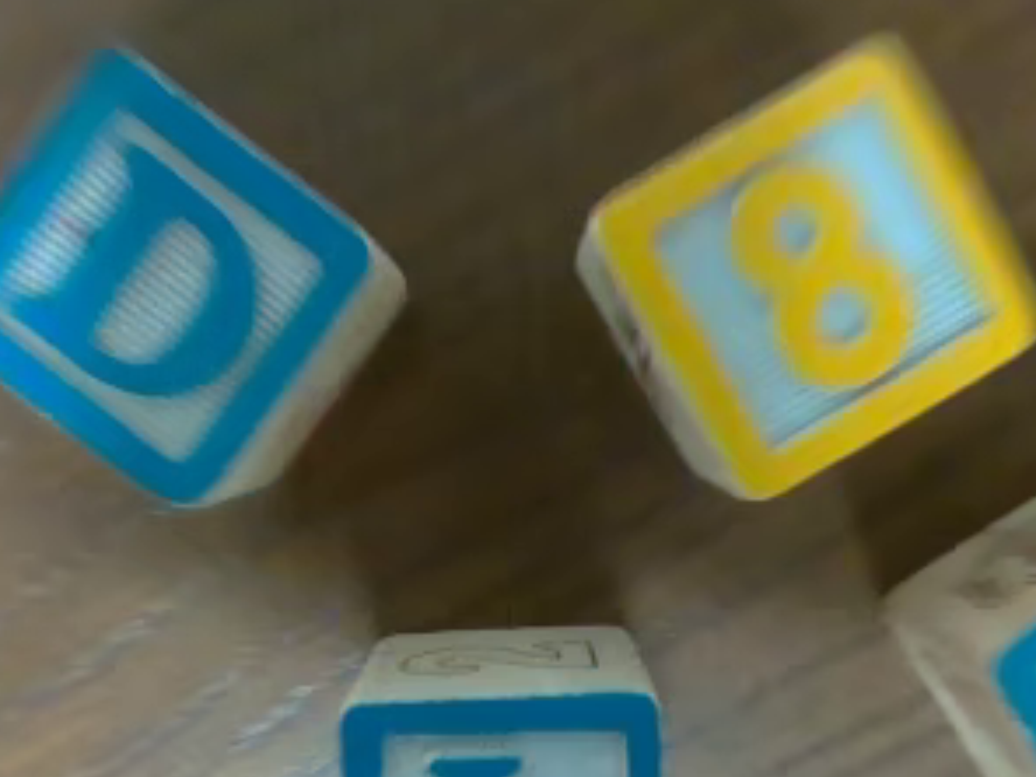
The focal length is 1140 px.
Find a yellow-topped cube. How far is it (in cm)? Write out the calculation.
Pixel: (799, 264)
Endpoints: (722, 131), (898, 425)
Size in the image = sqrt((898 - 722)**2 + (425 - 131)**2) = 343 px
Physical size ~ 3.0 cm
Depth = focal length * physical size / size in the image = 1140 * 3.0 / 343 = 10.0 cm
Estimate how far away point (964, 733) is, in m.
0.133
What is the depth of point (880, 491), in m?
0.133
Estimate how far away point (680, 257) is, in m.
0.099
